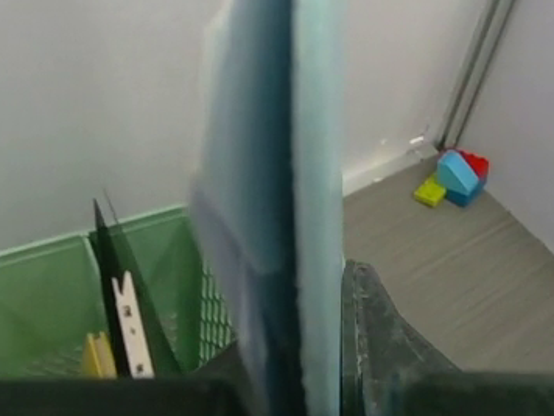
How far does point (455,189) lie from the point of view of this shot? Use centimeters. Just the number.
89.3

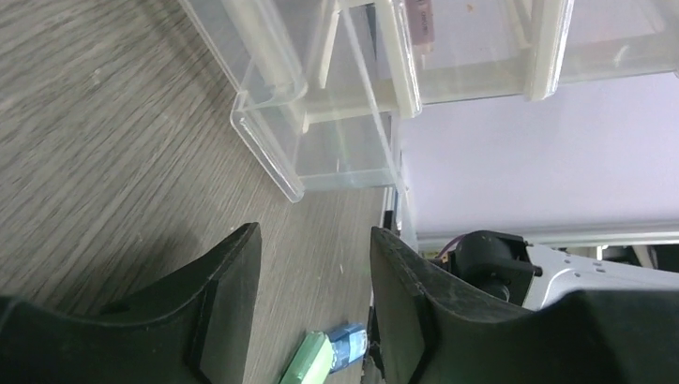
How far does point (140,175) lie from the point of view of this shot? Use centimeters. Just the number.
12.2

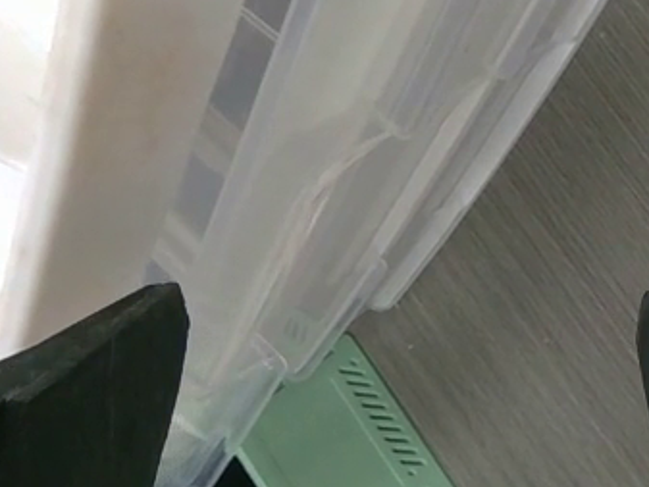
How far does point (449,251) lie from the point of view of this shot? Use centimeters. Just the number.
36.4

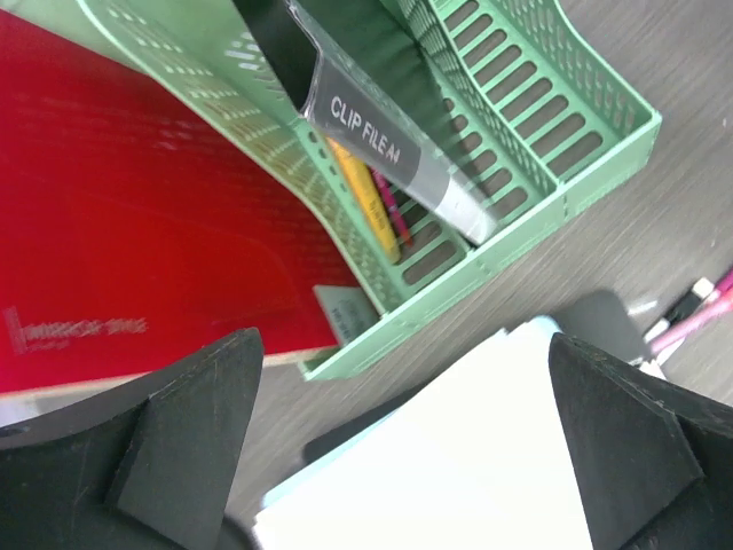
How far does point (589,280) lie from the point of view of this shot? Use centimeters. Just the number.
40.7

